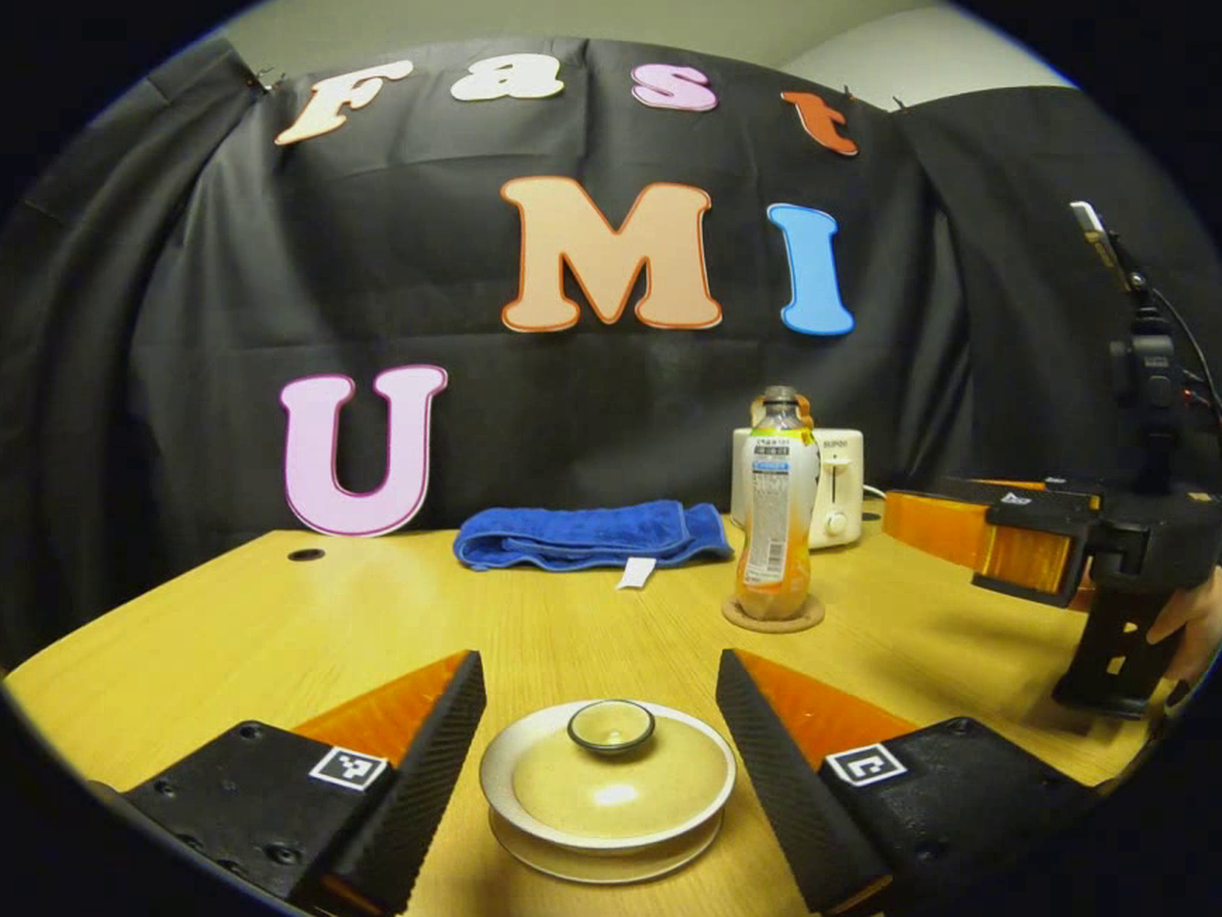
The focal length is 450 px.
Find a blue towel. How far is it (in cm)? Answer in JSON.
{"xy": [565, 540], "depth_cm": 51.2}
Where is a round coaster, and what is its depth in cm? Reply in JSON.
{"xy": [808, 614], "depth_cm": 30.7}
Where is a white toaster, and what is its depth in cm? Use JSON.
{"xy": [841, 441], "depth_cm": 43.2}
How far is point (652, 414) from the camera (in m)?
0.678
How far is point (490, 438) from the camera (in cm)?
65.9
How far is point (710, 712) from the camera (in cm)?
20.6
